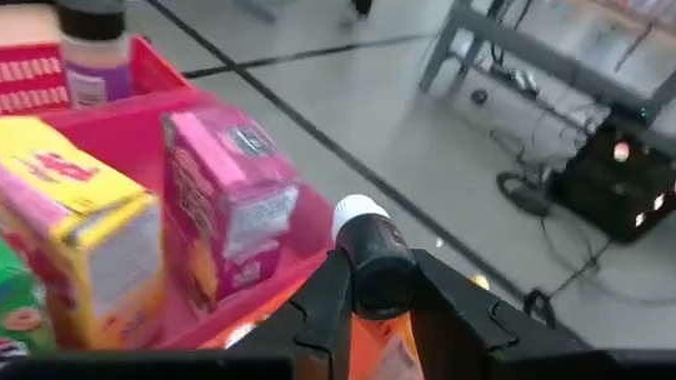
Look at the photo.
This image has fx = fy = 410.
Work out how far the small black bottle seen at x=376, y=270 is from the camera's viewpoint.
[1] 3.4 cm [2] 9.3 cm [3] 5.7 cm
2
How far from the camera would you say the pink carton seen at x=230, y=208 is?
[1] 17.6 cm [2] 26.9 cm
1
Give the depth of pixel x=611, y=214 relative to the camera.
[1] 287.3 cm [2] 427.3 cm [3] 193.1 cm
3
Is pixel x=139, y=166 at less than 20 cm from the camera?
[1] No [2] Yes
1
